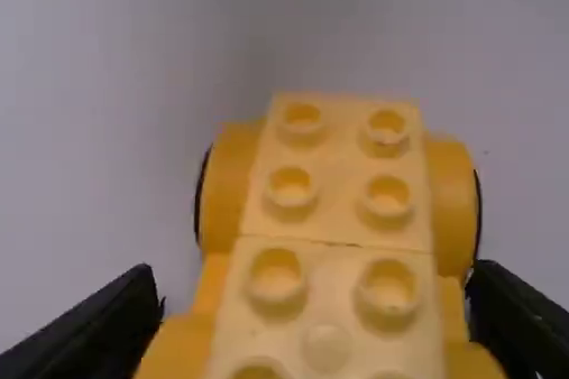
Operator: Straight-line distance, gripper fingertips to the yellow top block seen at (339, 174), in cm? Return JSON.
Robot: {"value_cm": 3.1}
